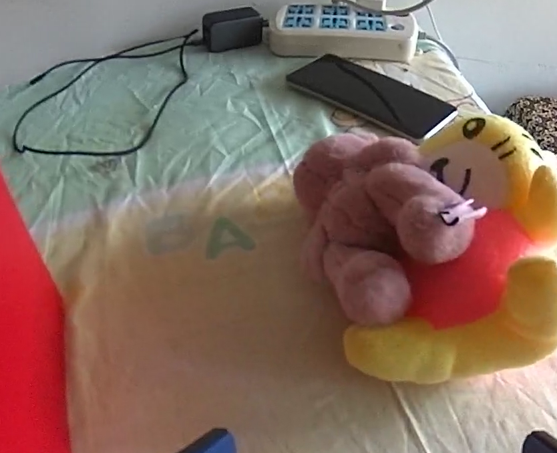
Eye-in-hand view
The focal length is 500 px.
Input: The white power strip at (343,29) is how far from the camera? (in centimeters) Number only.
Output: 51.8
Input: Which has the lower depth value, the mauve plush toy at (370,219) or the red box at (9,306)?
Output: red box
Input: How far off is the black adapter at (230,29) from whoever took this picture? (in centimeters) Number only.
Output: 54.1
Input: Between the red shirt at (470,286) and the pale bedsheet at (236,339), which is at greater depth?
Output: pale bedsheet
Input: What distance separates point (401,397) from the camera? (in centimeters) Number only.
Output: 26.1
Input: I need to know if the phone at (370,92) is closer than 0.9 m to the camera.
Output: yes
